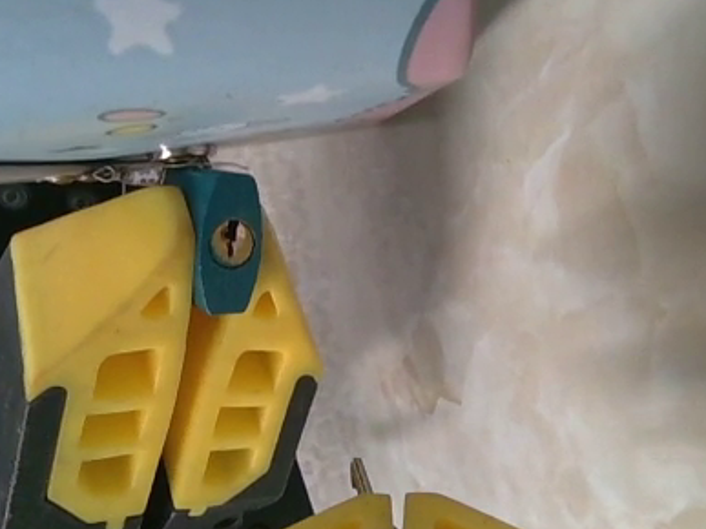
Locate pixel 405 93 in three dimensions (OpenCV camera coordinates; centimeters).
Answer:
(0.8, -2.5, 10.4)

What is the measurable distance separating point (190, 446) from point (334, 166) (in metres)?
0.15

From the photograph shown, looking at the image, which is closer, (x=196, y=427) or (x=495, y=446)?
(x=196, y=427)

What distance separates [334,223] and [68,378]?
7.13 inches

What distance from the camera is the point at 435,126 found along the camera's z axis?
17.6cm

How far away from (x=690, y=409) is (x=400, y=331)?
13.6 centimetres

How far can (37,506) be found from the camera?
132 mm

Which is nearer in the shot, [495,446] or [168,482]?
[168,482]

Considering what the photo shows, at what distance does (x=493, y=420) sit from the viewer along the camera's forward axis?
174 millimetres

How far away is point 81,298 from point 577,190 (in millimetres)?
87

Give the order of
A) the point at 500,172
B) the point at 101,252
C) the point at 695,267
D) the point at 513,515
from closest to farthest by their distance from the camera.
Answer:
the point at 695,267, the point at 101,252, the point at 500,172, the point at 513,515

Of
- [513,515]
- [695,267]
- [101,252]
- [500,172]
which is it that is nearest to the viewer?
[695,267]

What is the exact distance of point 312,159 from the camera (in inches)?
12.18

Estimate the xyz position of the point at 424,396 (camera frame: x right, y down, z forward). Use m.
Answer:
(0.022, 0.041, 0.222)

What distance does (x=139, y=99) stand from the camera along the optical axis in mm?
92

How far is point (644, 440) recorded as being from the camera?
116 millimetres

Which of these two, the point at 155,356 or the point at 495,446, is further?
the point at 495,446

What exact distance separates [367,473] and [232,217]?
0.22 meters

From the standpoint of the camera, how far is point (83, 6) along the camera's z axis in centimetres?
8.1

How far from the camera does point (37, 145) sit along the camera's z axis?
0.328 feet

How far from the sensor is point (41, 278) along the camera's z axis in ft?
0.42

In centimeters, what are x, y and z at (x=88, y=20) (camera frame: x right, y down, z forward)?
(-3.0, -2.7, 8.2)

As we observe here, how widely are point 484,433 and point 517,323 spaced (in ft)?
0.14
